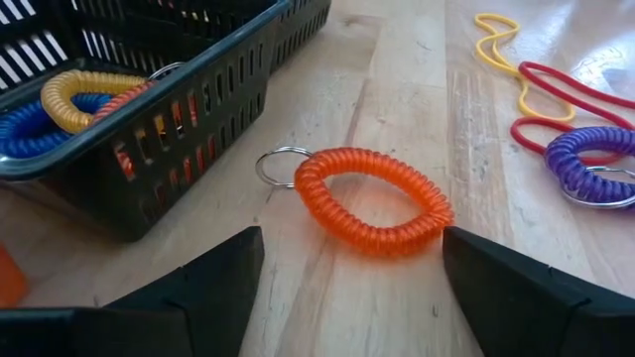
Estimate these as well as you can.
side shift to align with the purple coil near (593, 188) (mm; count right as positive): 95
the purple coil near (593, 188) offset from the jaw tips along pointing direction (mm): 18
